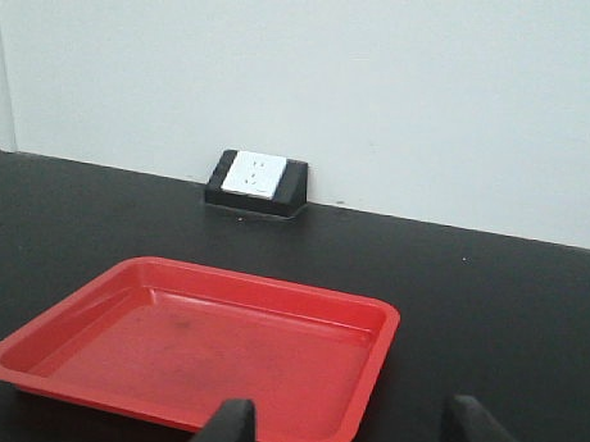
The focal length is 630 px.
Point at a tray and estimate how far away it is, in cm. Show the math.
Location: (164, 338)
Edge pixels: (37, 316), (372, 385)
Size in pixels = √((372 − 37)² + (385 − 316)²) = 342 px
Actual size ≈ 33.3 cm
Distance = focal length × actual size / size in pixels = 630 × 33.3 / 342 = 61.3 cm
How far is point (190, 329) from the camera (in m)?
0.676
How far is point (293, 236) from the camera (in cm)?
94.1
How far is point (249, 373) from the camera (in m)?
0.615
